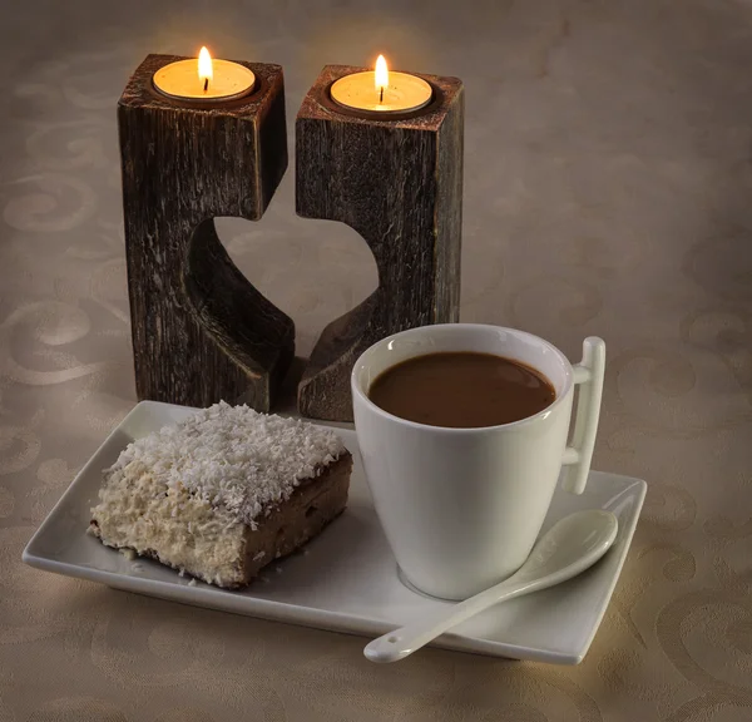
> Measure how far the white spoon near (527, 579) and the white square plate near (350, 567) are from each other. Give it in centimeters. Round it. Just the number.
6
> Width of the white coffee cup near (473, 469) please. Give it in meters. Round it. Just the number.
0.07
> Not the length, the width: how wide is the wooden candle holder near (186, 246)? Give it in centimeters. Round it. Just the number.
5
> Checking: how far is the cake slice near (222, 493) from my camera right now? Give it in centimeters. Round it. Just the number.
64
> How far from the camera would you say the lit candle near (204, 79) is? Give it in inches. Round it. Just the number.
29
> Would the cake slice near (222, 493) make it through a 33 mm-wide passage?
no
